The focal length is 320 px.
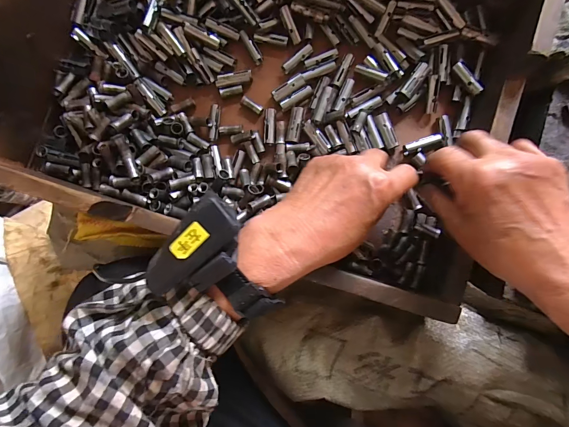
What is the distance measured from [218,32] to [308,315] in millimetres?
312

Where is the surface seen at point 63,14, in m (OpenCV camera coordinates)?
(-0.223, -0.200, 0.320)

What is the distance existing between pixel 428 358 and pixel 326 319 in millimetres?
102

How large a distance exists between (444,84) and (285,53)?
0.169 m

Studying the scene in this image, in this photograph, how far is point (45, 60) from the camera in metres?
0.319

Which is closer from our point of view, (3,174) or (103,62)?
(3,174)

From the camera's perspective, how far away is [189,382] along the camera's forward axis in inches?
8.27

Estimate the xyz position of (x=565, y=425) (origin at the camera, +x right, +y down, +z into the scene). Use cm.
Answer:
(26.0, 19.6, 29.7)

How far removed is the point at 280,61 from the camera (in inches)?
13.63

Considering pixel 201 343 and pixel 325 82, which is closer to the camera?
pixel 201 343

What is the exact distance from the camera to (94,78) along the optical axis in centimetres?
32.5

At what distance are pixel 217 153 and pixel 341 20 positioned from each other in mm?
192

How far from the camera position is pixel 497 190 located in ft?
0.674

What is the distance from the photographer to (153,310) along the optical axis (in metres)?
0.220

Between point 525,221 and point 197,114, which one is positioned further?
point 197,114

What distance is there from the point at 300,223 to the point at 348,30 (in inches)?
9.17

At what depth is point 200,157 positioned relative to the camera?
1.071 feet

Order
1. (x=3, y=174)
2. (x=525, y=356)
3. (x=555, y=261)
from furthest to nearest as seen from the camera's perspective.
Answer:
(x=525, y=356) → (x=3, y=174) → (x=555, y=261)

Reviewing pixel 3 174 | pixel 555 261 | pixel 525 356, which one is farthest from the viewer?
pixel 525 356

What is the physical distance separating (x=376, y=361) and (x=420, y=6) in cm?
36.3

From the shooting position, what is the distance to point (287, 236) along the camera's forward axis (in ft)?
0.756

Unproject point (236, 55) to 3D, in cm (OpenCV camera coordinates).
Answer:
(-5.3, -17.2, 34.7)

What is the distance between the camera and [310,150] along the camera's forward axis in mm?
325
